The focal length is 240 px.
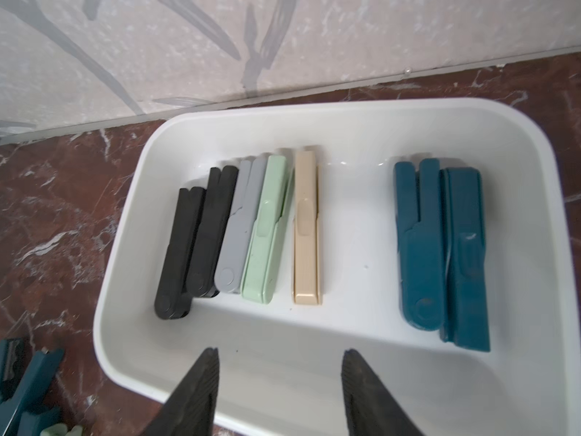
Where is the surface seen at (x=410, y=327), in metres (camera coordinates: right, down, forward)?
(0.104, 0.089, 0.220)

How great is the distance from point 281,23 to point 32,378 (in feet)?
1.587

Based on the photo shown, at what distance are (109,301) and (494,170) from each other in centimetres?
36.7

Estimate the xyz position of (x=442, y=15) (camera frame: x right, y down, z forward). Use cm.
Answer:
(15.5, -19.3, 26.1)

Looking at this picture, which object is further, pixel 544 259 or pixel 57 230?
pixel 57 230

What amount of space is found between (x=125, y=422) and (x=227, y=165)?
29.4 centimetres

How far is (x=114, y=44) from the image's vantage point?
296mm

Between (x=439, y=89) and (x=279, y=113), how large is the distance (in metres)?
0.187

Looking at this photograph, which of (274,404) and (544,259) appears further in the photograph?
(274,404)

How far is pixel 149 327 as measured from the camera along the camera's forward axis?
256mm

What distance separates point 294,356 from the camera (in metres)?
0.231

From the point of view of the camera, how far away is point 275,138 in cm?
26.9

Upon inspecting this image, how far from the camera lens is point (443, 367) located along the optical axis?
0.207 m

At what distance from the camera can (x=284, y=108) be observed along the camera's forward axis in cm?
23.8

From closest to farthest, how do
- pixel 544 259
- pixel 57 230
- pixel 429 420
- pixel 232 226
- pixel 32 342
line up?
pixel 544 259 < pixel 429 420 < pixel 232 226 < pixel 32 342 < pixel 57 230

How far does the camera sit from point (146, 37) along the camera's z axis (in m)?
0.288

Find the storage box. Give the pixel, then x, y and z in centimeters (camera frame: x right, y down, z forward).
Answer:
(113, 271), at (-17.6, 5.0, 23.3)

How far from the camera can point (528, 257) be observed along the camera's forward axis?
0.178 m
